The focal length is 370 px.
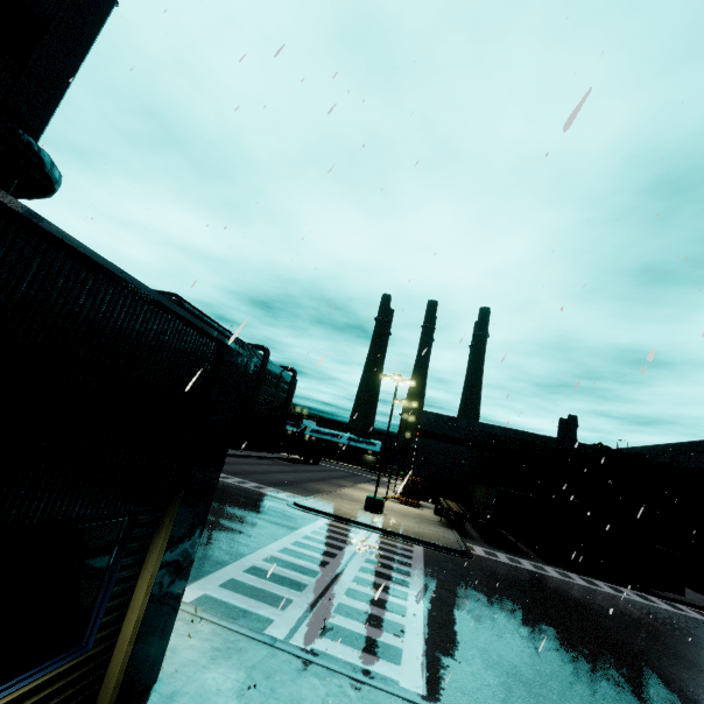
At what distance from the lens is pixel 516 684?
28.1 ft

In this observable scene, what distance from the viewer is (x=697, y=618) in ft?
65.5

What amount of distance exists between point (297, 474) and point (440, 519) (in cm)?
1767

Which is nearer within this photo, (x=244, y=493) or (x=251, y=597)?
(x=251, y=597)

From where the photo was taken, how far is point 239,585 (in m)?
10.1

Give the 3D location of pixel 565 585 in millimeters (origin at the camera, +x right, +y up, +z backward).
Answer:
(11215, -12338, -19979)

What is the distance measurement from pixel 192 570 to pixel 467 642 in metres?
7.64

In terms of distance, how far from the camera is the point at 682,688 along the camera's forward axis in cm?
1063

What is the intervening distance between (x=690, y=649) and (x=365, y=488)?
3187 centimetres

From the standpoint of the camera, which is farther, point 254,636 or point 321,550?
point 321,550

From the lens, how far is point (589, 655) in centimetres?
1130

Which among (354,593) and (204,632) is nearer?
(204,632)

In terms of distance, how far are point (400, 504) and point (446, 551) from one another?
1663cm

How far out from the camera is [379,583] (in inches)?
514

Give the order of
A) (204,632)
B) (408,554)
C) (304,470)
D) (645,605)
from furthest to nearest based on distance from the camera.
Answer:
(304,470)
(645,605)
(408,554)
(204,632)

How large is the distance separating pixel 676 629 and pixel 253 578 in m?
18.8

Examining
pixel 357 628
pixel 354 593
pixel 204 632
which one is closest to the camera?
pixel 204 632

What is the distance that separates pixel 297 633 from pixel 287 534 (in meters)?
8.40

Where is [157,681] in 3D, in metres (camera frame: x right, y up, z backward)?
(-2.84, -4.84, -5.51)

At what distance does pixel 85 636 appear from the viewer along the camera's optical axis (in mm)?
4424

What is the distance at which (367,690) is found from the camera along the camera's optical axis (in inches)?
257

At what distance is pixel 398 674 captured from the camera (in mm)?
7778

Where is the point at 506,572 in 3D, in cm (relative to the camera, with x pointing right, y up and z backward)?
(793, -1143, -1953)
